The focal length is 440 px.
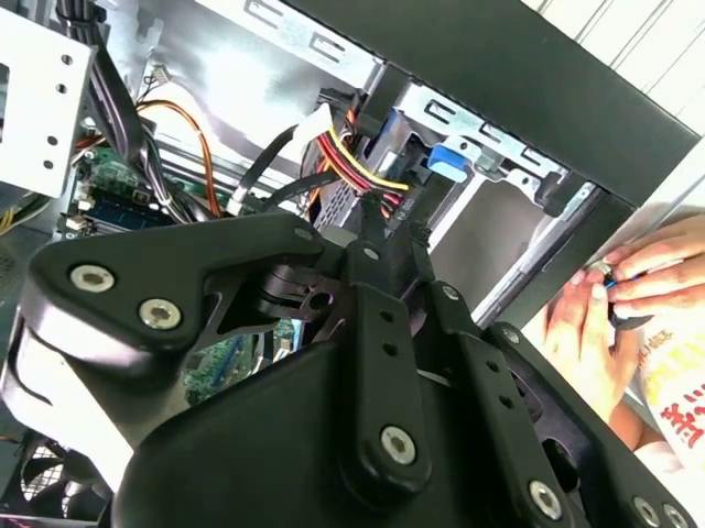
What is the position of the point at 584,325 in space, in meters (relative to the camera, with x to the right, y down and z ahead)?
(0.231, 0.063, 0.429)

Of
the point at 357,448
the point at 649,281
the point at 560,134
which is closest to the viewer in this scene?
the point at 357,448

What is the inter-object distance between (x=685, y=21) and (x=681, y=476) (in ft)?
1.74

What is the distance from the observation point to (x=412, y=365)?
3.19 inches

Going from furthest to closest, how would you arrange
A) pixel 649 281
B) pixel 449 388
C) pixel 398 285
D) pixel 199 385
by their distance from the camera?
pixel 199 385 > pixel 649 281 > pixel 398 285 > pixel 449 388

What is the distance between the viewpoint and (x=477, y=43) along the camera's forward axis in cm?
14.5

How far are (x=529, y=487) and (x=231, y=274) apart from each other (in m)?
0.07

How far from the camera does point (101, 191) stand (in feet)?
1.04

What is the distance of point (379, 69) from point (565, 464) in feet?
0.42

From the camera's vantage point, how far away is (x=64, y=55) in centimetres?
14.1

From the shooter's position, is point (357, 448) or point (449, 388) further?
point (449, 388)

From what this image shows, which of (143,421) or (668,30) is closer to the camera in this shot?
(143,421)

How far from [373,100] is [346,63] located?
0.053 feet

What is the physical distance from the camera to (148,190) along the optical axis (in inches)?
12.47

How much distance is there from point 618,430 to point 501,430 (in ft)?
2.08

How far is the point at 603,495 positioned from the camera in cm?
8.2

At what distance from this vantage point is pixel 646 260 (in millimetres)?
390

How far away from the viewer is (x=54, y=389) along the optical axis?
6.6 centimetres

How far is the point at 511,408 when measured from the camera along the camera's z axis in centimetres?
8.4

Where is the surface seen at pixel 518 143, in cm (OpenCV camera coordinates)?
(6.6, -4.6, 17.1)

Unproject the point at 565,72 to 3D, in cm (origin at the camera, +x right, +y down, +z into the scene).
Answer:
(7.6, -6.7, 15.3)

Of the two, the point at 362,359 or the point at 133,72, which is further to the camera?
the point at 133,72

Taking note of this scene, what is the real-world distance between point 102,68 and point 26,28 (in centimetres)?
3.7
